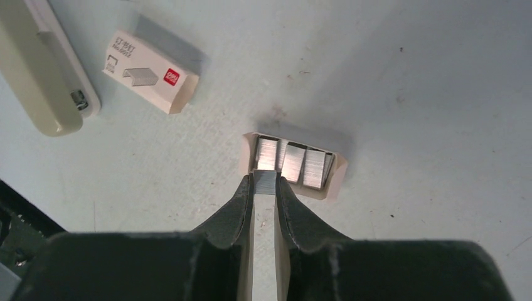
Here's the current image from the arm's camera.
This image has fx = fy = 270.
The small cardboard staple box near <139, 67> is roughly 30 mm across.
